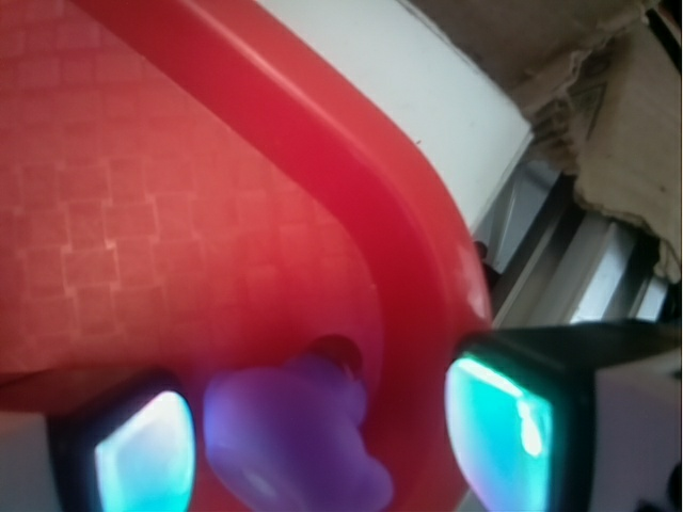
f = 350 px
Question: Point to the purple toy, then give the depth in mm.
Answer: column 294, row 442, 51 mm

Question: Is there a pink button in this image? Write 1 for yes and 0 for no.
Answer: 0

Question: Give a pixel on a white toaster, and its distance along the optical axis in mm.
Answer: White toaster not visible

Question: How far away does the spot at pixel column 505, row 99 sit from the point where this was shot, in mm? Just the number.
Answer: 99

